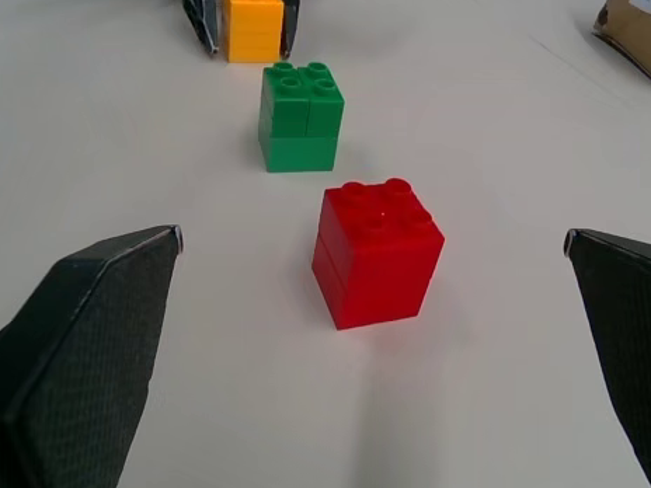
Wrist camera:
Operator: Camera-to-spot at [275, 443] range?
Robot: 16.1 centimeters.
Operator: What distance is the spot at [442, 326] from the camera at?
Robot: The depth is 20.1 centimeters.
Operator: What is the distance between the camera and the spot at [623, 14]?
Robot: 43.1 centimeters.
Operator: Find the distance between the spot at [637, 438] and the spot at [385, 387].
Robot: I'd say 10.5 centimeters.
Operator: Distance of the spot at [321, 333] from the lens?
Robot: That's 19.3 centimeters.
Operator: Need the closer of the spot at [385, 387] and the spot at [323, 82] to the camera.
Robot: Going with the spot at [385, 387].
Operator: Say the depth of the spot at [637, 438].
Robot: The camera is 7.9 centimeters from the spot at [637, 438].
